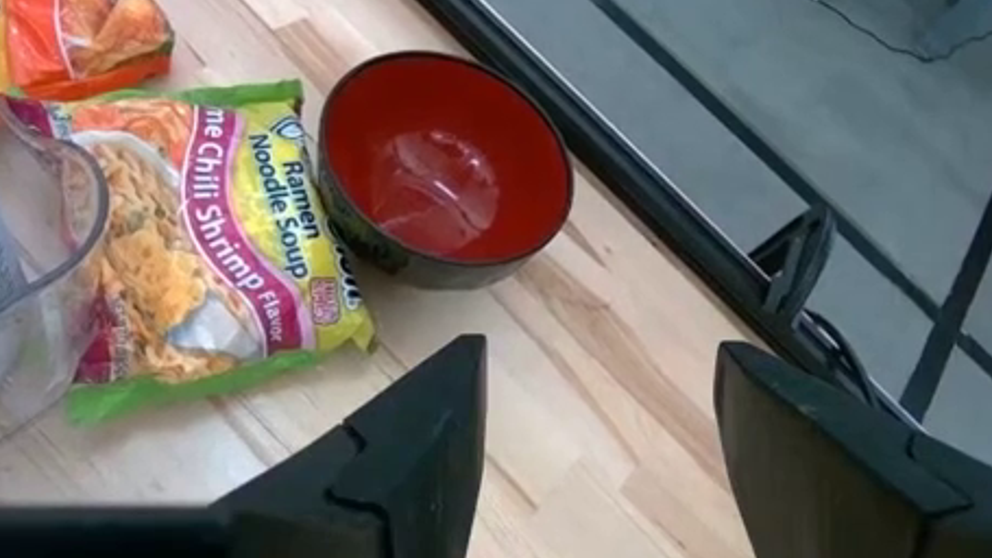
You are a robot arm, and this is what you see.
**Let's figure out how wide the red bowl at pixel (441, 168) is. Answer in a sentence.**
The real width of the red bowl at pixel (441, 168) is roughly 0.114 meters.

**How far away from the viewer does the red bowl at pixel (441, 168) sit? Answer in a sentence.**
The estimated depth of the red bowl at pixel (441, 168) from the camera is 0.340 meters.

